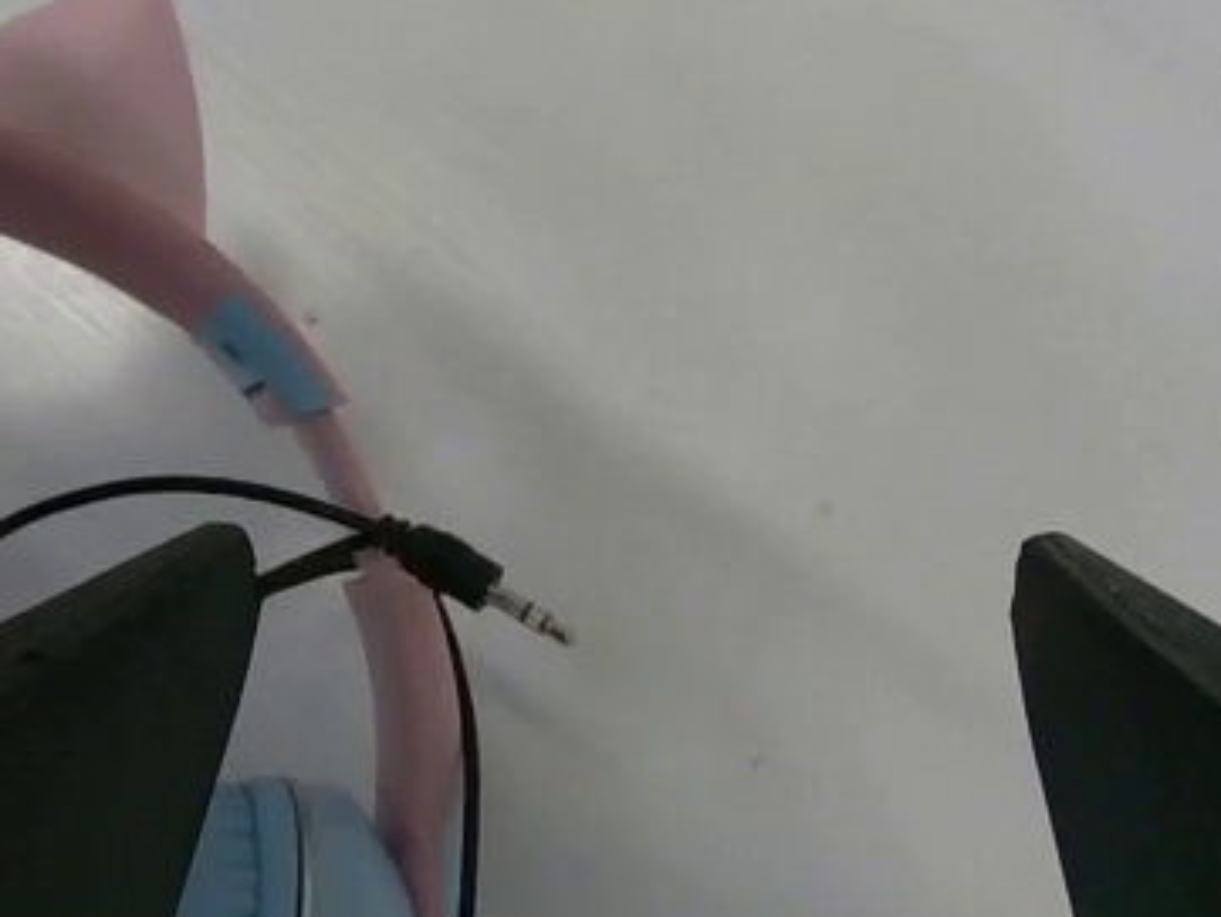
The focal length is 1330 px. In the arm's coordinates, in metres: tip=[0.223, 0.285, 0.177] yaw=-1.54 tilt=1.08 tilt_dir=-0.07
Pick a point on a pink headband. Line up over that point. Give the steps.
Pink headband: pixel (52, 137)
Where the gripper would land: (533, 612)
Gap right in the picture ≈ -0.081 m
Gap up in the picture ≈ 0.067 m
Picture right, in the arm's axes = (cos(yaw), sin(yaw)) = (cos(-1.54), sin(-1.54)) = (0.031, -1.000)
Picture up, in the arm's axes = (-sin(yaw), cos(yaw)) = (1.000, 0.031)
Move = gap right × picture right + gap up × picture up = -0.081 × (0.031, -1.000) + 0.067 × (1.000, 0.031) = (0.064, 0.083) m
Target = tip + move = (0.223, 0.285) + (0.064, 0.083) = (0.287, 0.368) m
Distance to move = √(0.064² + 0.083²) = 0.105 m
Lined up to begin with (within 0.02 m)? 0.105 ≥ 0.02, so no
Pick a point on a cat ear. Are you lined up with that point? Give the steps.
Cat ear: pixel (89, 76)
Where the gripper would land: (533, 612)
Gap right in the picture ≈ -0.078 m
Gap up in the picture ≈ 0.078 m
Picture right, in the arm's axes = (cos(yaw), sin(yaw)) = (cos(-1.54), sin(-1.54)) = (0.031, -1.000)
Picture up, in the arm's axes = (-sin(yaw), cos(yaw)) = (1.000, 0.031)
Move = gap right × picture right + gap up × picture up = -0.078 × (0.031, -1.000) + 0.078 × (1.000, 0.031) = (0.076, 0.080) m
Target = tip + move = (0.223, 0.285) + (0.076, 0.080) = (0.299, 0.365) m
Distance to move = √(0.076² + 0.080²) = 0.110 m
Lined up (within 0.02 m)? 0.110 ≥ 0.02, so no
